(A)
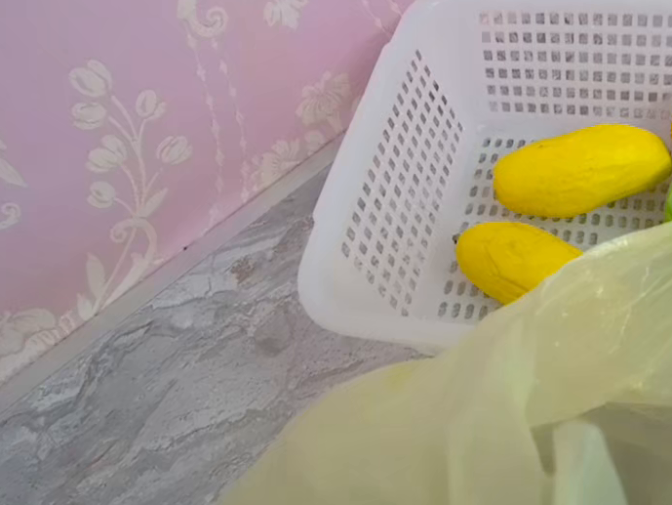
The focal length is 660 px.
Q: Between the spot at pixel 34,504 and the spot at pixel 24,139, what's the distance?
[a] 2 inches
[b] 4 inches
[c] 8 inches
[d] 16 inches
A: c
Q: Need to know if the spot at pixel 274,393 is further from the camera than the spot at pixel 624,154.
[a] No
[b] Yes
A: b
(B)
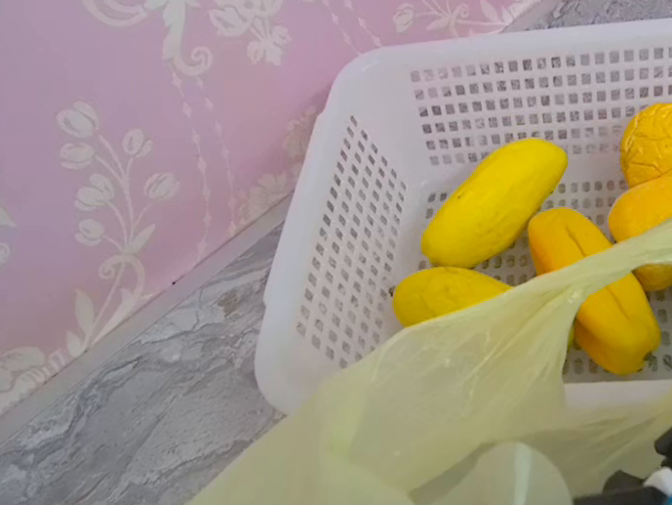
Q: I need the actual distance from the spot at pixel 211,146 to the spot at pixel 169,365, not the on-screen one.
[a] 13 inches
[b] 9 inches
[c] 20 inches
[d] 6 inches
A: d
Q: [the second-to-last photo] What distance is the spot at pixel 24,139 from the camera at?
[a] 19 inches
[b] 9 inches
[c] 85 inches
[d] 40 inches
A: a
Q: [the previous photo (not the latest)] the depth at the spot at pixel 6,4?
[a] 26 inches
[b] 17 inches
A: b
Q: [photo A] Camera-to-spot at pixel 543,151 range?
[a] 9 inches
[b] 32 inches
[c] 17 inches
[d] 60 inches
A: c
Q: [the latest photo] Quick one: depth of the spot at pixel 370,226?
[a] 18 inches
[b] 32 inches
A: a
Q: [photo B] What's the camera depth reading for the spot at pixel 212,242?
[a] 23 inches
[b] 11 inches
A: a
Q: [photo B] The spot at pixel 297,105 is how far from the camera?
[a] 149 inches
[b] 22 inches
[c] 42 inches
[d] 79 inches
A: b
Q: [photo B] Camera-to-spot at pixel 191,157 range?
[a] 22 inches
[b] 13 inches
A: a
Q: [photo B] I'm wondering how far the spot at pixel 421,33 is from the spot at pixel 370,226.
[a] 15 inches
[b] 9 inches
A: b
